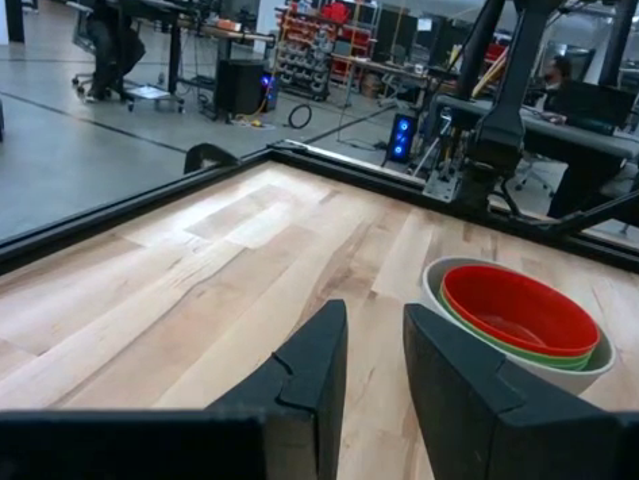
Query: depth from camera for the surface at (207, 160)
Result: Approx. 74.4 cm.
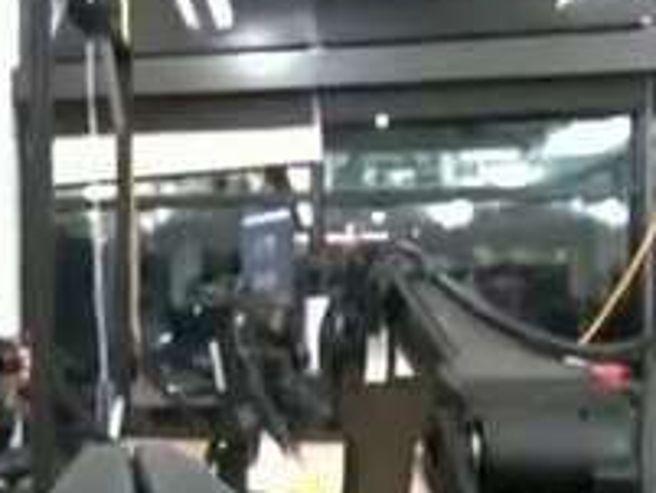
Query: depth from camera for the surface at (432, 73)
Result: Approx. 491.3 cm.
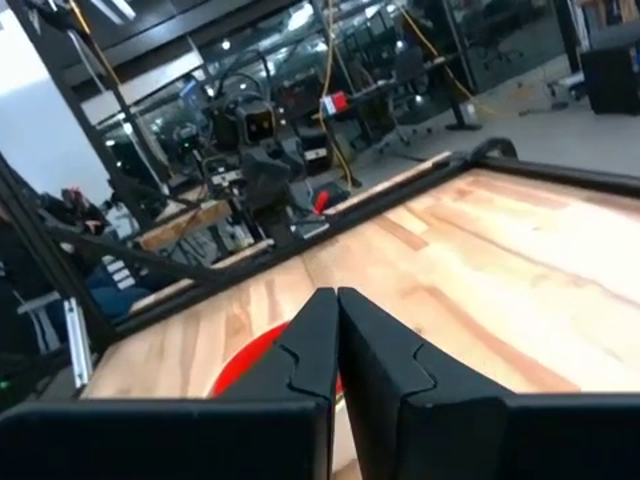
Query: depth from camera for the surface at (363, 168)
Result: Approx. 451.8 cm.
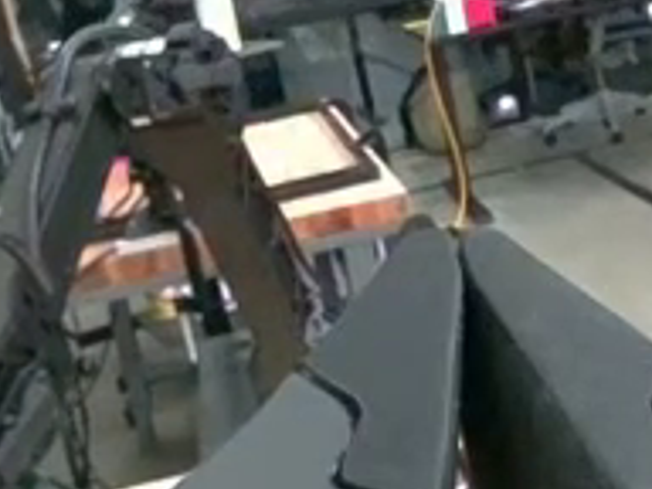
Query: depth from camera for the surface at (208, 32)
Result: Approx. 64.8 cm.
